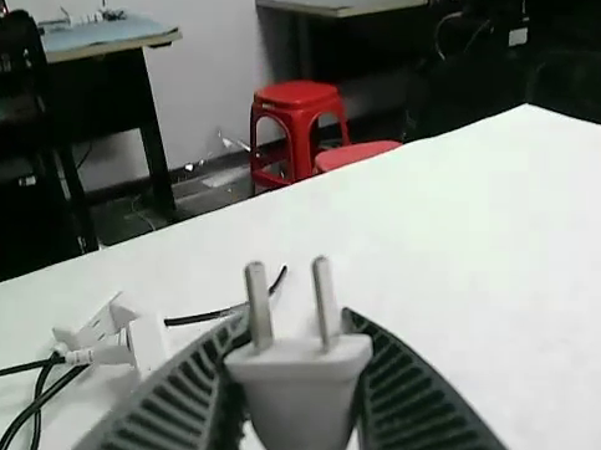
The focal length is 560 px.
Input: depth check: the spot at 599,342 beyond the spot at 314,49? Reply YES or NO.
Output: NO
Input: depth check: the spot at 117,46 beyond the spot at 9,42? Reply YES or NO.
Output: YES
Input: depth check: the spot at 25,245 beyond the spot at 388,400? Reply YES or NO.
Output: YES
